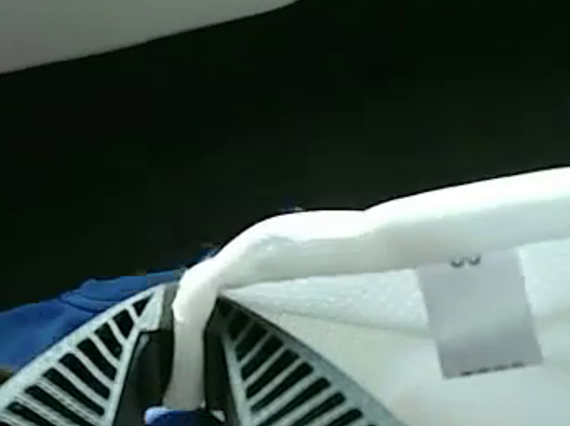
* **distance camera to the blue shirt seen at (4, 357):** 447 millimetres
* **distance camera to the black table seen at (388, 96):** 499 millimetres
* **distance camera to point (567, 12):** 493 millimetres
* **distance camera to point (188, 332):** 128 millimetres
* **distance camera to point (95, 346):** 115 millimetres
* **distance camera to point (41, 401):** 100 millimetres
